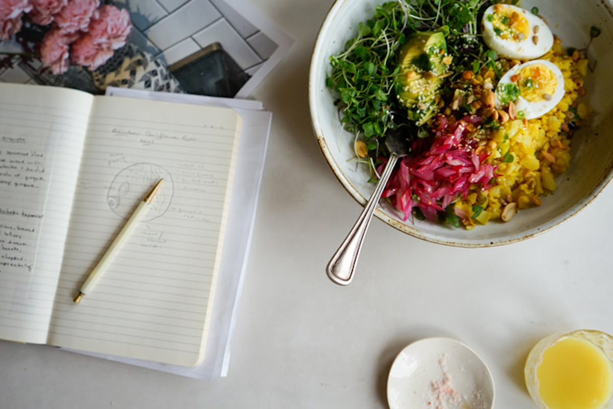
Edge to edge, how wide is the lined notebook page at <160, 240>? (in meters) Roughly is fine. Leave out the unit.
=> 0.13
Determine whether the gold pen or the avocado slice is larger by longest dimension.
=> gold pen
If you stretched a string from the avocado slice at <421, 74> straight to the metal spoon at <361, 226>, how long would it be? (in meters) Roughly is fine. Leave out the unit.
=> 0.13
